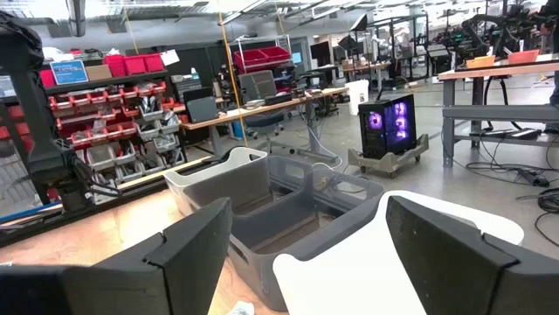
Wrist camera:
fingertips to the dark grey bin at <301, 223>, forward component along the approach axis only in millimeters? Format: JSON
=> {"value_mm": 311}
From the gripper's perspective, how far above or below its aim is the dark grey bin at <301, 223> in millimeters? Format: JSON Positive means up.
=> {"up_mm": -213}
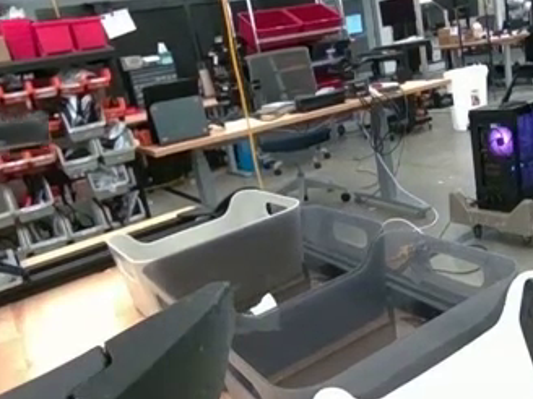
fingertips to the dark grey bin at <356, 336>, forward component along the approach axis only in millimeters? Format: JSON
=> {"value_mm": 306}
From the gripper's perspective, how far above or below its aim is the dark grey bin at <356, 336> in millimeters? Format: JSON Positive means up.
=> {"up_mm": -216}
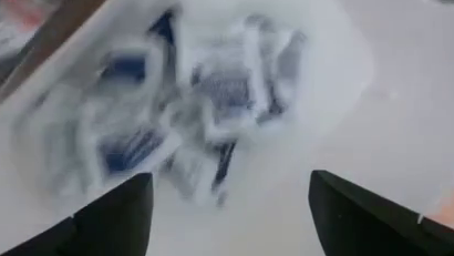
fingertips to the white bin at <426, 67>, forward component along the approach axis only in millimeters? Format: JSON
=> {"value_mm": 104}
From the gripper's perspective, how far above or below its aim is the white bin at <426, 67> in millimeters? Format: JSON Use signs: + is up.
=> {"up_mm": 15}
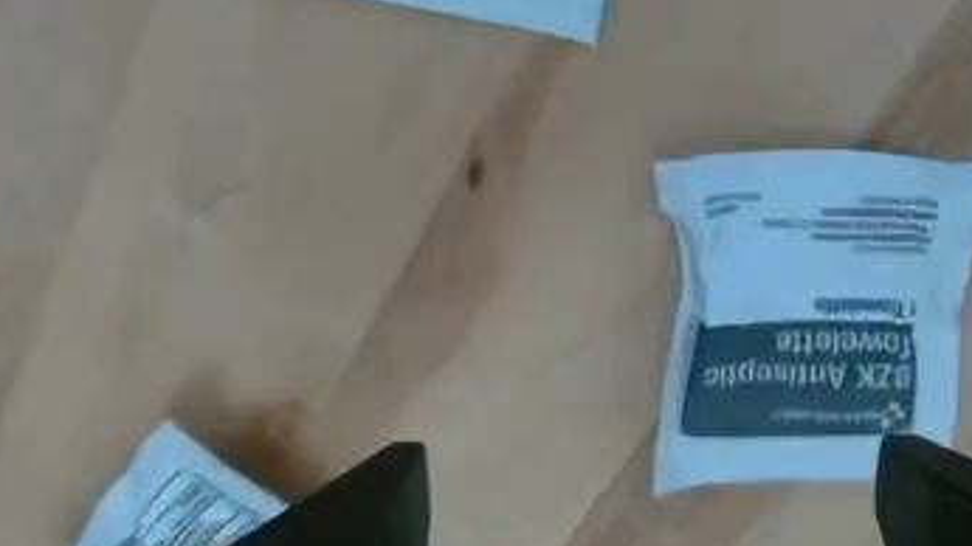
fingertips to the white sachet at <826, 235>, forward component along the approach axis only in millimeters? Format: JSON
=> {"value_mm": 29}
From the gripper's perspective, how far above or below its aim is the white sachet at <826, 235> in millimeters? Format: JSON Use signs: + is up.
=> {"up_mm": 21}
